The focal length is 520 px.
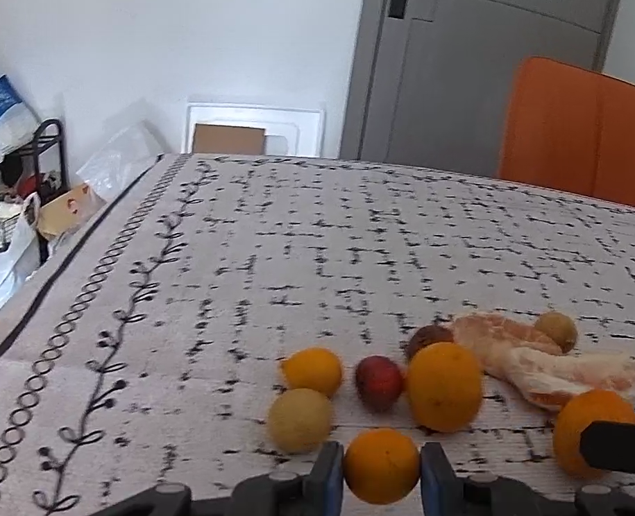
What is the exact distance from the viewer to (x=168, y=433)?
0.20m

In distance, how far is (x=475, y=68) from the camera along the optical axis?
1.63 m

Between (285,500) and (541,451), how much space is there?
16.1 centimetres

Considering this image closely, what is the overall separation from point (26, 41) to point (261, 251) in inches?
69.26

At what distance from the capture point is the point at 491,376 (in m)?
0.26

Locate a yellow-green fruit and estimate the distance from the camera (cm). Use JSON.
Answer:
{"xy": [300, 418], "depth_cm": 19.6}

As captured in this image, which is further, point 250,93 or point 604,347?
point 250,93

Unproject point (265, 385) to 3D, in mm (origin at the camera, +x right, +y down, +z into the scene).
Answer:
(-25, 58, 233)

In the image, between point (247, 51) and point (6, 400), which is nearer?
point (6, 400)

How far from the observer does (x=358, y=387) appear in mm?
225

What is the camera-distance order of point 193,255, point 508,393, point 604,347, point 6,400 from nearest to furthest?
1. point 6,400
2. point 508,393
3. point 604,347
4. point 193,255

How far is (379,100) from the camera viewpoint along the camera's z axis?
1681 mm

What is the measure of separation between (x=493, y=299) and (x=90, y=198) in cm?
159.9

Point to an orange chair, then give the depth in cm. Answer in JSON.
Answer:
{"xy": [599, 141], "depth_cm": 81.7}

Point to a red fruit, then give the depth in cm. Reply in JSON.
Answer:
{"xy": [380, 382], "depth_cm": 21.8}

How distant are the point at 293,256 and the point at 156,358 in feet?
0.43

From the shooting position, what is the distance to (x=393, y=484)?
5.30 inches

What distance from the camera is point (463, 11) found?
5.050 ft

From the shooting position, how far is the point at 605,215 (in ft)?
1.70

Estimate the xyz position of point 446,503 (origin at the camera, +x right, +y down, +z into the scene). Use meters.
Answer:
(0.026, 0.050, 0.094)
